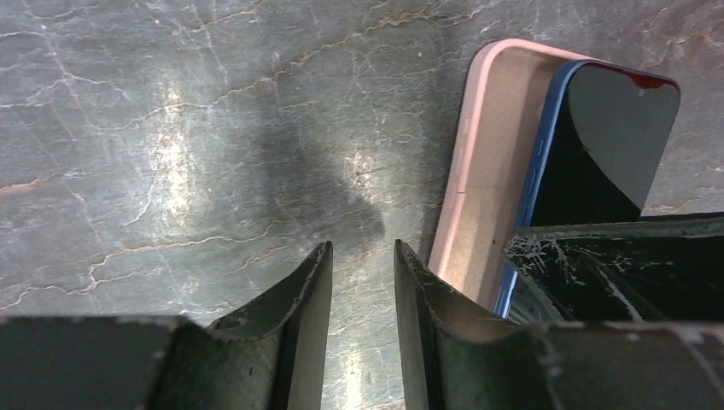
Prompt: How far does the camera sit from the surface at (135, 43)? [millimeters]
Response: The depth is 119 mm.

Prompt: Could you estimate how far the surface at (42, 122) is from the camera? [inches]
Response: 4.7 in or so.

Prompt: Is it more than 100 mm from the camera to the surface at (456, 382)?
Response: no

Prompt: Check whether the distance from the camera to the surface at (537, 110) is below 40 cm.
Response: yes

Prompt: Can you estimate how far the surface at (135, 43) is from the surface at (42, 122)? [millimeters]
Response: About 40 mm apart.

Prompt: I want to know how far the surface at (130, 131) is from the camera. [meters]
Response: About 0.126 m.

